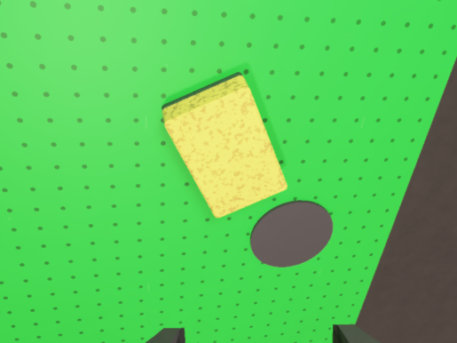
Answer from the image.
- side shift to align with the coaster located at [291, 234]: right by 4 centimeters
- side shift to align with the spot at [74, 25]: left by 13 centimeters
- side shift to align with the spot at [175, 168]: left by 7 centimeters
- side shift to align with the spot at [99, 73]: left by 12 centimeters
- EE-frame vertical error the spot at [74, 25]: up by 11 centimeters
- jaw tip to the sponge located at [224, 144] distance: 29 centimeters
